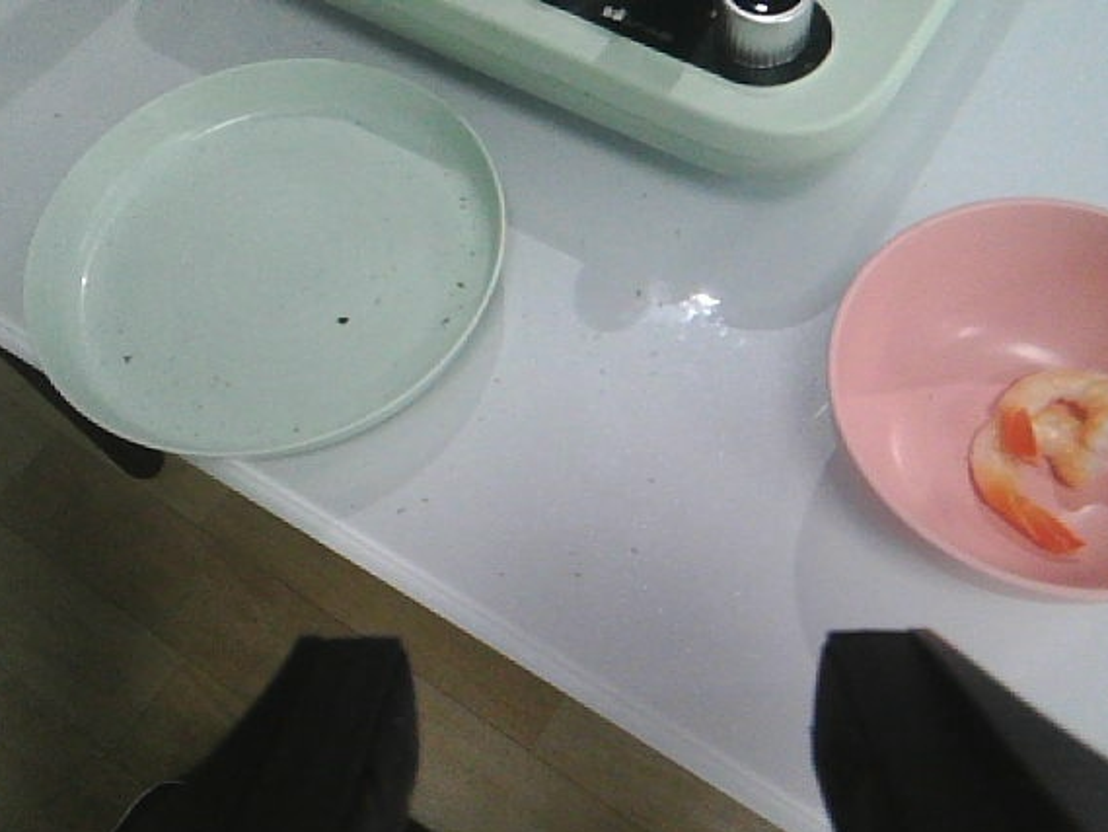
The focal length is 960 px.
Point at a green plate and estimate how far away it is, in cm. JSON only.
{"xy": [263, 262], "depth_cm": 38.8}
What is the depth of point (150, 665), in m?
1.141
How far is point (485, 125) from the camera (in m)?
0.417
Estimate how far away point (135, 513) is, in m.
1.226
